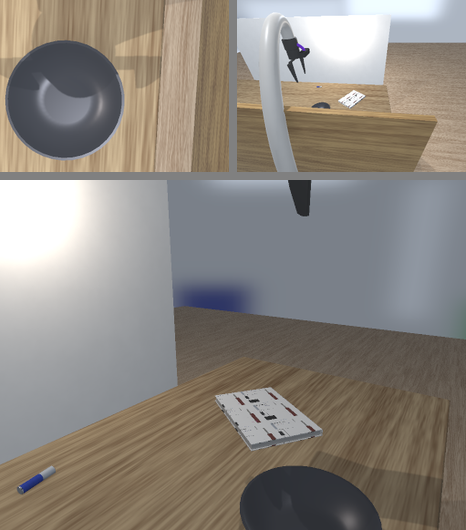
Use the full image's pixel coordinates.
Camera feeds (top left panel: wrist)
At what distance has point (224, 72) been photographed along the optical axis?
2.958 ft

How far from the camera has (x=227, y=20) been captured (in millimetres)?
912

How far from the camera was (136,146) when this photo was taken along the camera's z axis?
42.0 centimetres

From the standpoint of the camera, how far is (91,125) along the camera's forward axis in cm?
41.1
